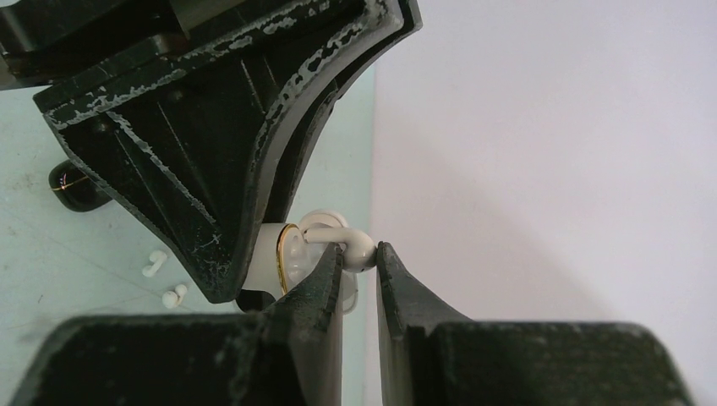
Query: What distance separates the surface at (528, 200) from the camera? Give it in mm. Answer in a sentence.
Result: The distance from the camera to the surface at (528, 200) is 666 mm.
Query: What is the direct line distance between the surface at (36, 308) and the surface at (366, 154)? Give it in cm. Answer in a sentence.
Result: The 3D distance between the surface at (36, 308) and the surface at (366, 154) comes to 59 cm.
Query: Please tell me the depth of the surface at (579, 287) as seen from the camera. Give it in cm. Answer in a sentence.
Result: Along the camera's viewing axis, the surface at (579, 287) is 63 cm out.
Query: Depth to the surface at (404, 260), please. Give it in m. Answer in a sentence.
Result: Relative to the camera, the surface at (404, 260) sits at a depth of 0.78 m.
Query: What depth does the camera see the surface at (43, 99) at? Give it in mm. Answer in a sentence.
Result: Looking through the camera, the surface at (43, 99) is about 96 mm away.
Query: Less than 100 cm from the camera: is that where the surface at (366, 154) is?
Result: Yep
